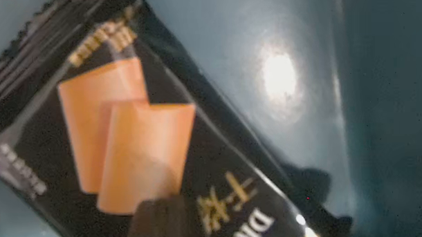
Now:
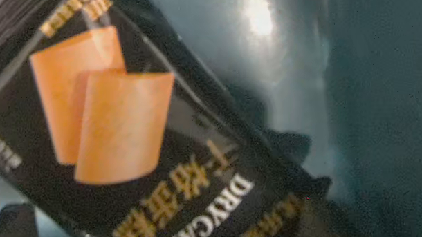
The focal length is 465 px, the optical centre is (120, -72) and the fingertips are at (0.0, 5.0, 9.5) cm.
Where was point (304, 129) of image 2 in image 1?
[324, 166]
